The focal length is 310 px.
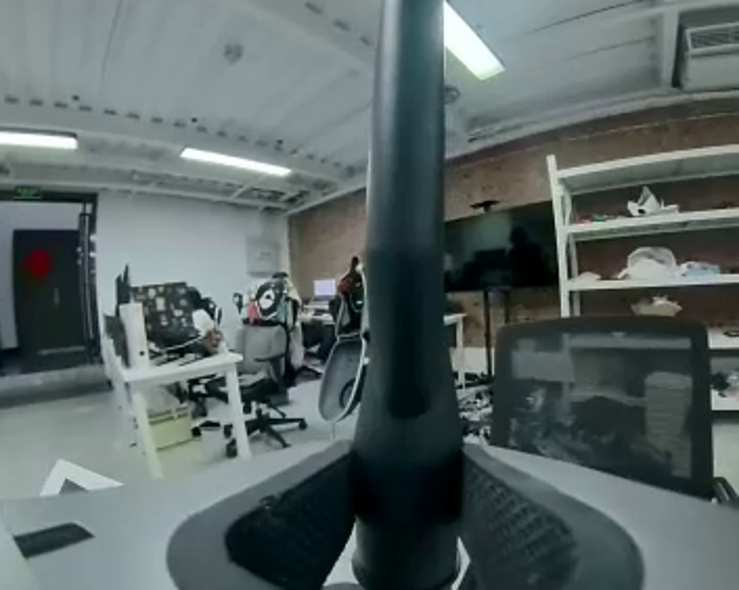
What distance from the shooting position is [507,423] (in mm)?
660

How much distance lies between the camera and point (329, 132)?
11.866ft

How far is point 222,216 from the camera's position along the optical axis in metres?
5.286

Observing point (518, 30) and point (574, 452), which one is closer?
point (574, 452)

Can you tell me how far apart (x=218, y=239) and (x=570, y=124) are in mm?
5356

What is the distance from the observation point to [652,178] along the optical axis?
199.2 cm

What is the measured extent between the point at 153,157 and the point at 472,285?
429.4 cm

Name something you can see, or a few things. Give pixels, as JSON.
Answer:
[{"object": "nozzle", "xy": [402, 273]}]

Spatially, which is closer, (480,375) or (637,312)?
(637,312)

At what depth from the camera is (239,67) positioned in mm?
2308

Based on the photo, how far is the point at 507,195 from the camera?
3.081 meters

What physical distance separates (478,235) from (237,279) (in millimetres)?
4213

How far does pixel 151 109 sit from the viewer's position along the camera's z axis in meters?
2.675

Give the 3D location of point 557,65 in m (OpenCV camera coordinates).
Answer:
(1.645, -2.094, 2.181)

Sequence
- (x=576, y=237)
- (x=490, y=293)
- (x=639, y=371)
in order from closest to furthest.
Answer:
(x=639, y=371)
(x=576, y=237)
(x=490, y=293)

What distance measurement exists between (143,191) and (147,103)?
1.999m

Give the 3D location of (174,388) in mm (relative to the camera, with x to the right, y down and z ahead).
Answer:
(-1615, 759, 2401)

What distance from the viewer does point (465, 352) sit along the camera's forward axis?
344.2 centimetres
